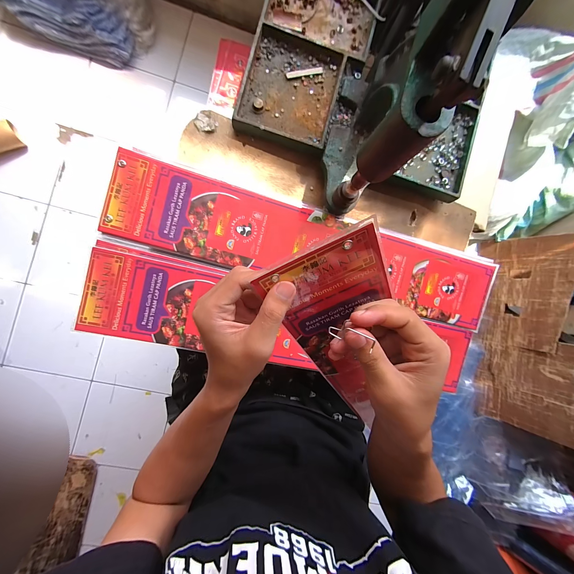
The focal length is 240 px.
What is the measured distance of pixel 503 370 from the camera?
1.122 m

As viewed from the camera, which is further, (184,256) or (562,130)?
(562,130)

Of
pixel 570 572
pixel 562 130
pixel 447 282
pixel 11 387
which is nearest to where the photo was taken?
pixel 447 282

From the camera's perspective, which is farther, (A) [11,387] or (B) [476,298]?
(A) [11,387]

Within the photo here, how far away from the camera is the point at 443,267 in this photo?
14.96 inches

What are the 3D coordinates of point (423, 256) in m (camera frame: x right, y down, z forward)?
(0.212, -0.047, 0.376)

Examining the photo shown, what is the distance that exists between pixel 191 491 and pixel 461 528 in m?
0.320

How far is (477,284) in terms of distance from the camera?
39.1 centimetres

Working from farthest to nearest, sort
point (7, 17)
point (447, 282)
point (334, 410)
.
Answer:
point (7, 17)
point (334, 410)
point (447, 282)

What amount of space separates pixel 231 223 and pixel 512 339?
1.384 m

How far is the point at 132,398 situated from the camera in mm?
1020

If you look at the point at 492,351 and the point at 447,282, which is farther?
the point at 492,351

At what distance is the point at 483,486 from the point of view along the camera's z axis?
115.5cm

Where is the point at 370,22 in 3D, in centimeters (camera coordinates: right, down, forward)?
(12.7, -40.1, 36.5)

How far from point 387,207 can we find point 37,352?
1377 millimetres

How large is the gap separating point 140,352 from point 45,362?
0.357 metres

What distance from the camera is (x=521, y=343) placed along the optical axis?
1.070 m

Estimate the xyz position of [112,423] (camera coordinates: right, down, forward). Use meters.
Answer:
(-0.735, 0.575, 1.016)

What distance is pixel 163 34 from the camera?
3.474ft

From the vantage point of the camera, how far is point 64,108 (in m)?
1.029

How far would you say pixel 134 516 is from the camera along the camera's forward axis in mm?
264

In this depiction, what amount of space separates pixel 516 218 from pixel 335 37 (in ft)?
4.098

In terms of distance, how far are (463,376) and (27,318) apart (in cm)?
201.2
